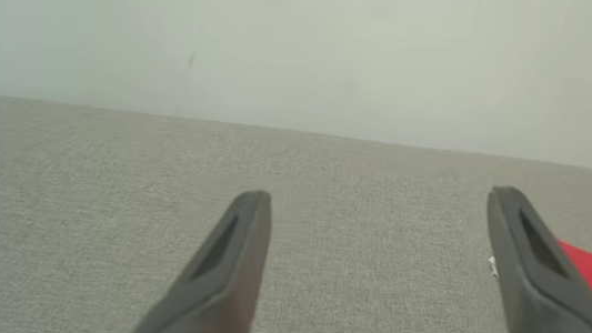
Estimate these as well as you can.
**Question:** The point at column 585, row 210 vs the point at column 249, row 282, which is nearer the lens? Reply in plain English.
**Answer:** The nearer one is the point at column 249, row 282.

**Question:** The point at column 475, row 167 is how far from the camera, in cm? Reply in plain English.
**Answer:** Roughly 46.7 centimetres from the viewpoint.

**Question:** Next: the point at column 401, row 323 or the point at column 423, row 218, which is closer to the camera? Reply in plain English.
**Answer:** the point at column 401, row 323

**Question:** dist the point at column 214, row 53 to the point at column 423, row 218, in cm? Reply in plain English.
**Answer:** 35.3 centimetres or so.

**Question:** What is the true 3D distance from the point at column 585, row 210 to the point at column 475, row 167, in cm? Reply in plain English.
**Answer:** Approximately 10.1 centimetres.

